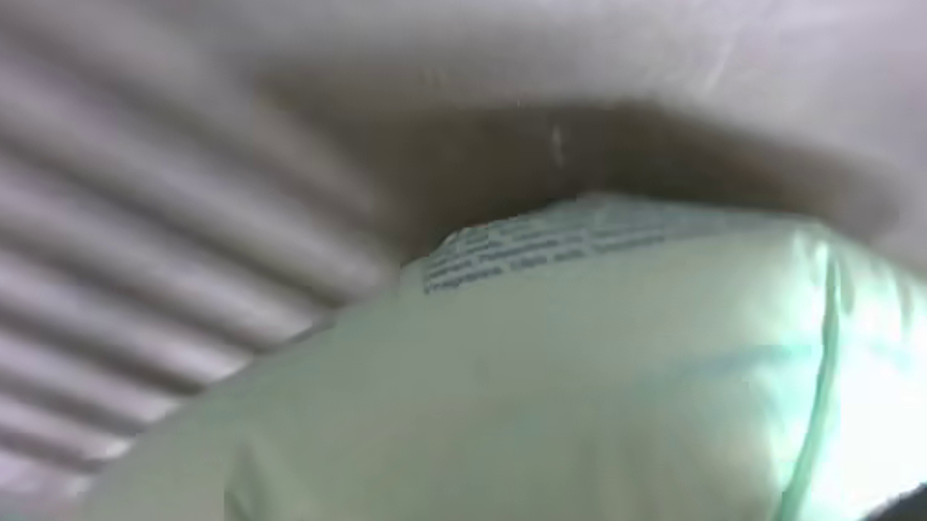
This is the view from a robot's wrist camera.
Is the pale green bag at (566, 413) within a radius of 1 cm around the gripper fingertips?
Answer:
nope
